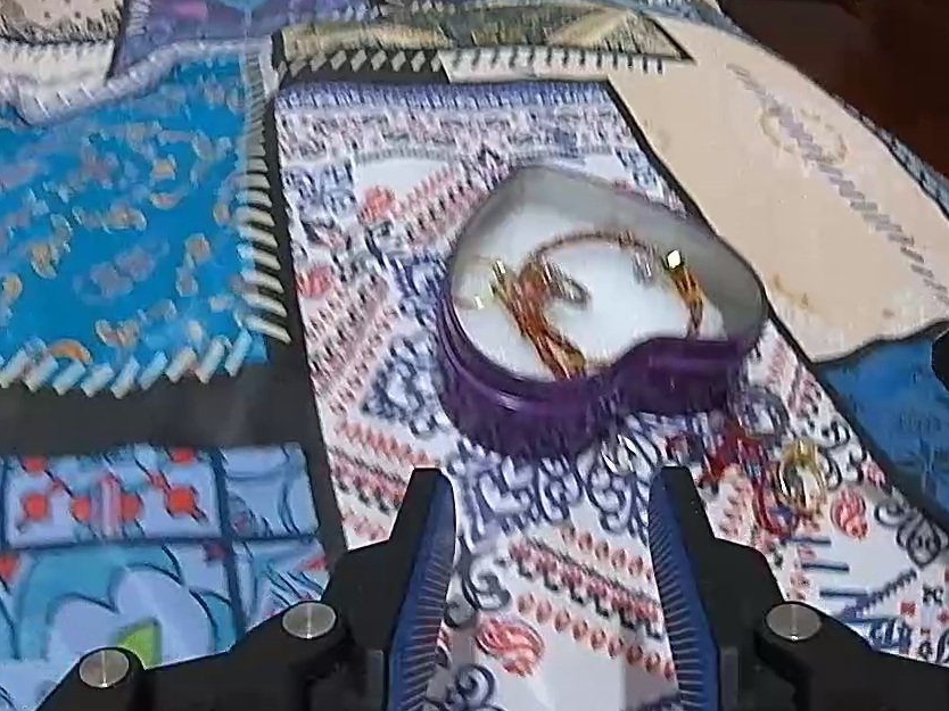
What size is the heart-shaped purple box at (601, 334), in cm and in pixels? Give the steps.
Real size ~ 9.1 cm
Edge pixels: (446, 282), (735, 379)
Size in the image = sqrt((735 - 446)**2 + (379 - 282)**2) = 305 px
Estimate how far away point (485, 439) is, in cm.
19.2
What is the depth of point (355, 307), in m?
0.228
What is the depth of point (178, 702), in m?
0.061
